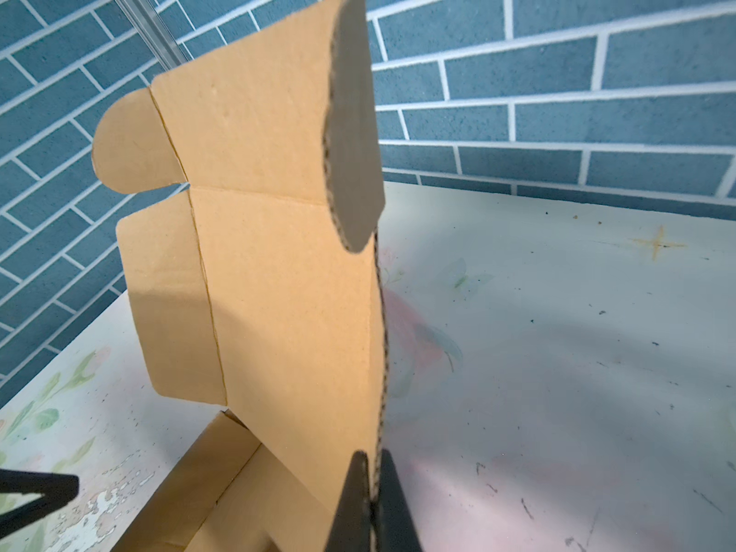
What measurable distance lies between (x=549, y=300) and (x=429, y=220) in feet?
0.51

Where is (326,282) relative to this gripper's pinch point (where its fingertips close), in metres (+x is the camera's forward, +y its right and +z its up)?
(0.032, -0.015, 0.051)

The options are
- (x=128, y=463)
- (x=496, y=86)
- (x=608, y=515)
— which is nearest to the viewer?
(x=608, y=515)

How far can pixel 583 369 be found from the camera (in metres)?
0.21

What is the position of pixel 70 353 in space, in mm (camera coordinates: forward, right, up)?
(483, -468, -113)

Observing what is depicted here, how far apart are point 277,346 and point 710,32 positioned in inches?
11.97

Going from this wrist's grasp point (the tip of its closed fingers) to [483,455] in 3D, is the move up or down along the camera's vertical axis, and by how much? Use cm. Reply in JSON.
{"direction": "down", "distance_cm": 5.7}

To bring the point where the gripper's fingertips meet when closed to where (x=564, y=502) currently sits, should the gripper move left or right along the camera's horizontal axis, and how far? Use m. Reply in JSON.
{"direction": "right", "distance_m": 0.114}

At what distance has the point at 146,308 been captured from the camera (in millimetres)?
206

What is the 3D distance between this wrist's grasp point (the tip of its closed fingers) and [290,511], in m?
0.18

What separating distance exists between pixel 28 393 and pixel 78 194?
0.29m

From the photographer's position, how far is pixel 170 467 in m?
0.28

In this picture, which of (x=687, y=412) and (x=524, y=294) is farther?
(x=524, y=294)

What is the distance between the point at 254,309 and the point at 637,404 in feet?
0.78

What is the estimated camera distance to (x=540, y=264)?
0.27 metres

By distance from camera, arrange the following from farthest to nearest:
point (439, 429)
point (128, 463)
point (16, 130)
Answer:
point (16, 130) > point (128, 463) > point (439, 429)

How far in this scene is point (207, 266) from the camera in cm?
19.5

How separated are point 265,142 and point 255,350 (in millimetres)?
114

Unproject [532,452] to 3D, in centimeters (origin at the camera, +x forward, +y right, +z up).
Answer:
(19.3, 10.4, -10.5)

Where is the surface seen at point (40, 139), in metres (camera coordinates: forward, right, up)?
(0.471, -0.487, 0.190)

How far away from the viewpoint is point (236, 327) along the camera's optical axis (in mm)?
192

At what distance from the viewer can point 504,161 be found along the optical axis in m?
0.33

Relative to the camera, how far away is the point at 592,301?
0.783 ft

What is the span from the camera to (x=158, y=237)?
0.19 metres

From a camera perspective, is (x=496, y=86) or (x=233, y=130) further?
(x=496, y=86)

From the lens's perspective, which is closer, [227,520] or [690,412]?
[690,412]

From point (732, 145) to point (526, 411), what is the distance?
0.22 m
